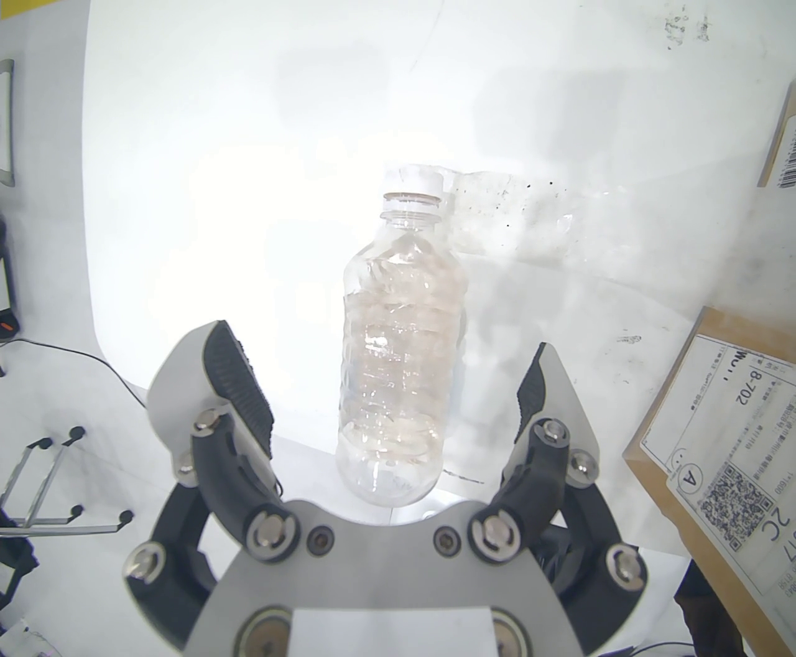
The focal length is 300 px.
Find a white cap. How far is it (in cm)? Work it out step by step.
Position in the image: (410, 178)
Endpoints: (385, 177), (442, 183)
Size in the image = sqrt((442 - 385)**2 + (183 - 177)**2) = 57 px
True size ~ 2.8 cm
Distance from the camera = focal length * true size / size in the image = 300 * 2.8 / 57 = 14.7 cm
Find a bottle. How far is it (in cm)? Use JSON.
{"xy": [405, 284], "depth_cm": 13.6}
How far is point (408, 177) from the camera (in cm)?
13.7
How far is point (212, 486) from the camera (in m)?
0.069
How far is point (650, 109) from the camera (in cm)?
14.1
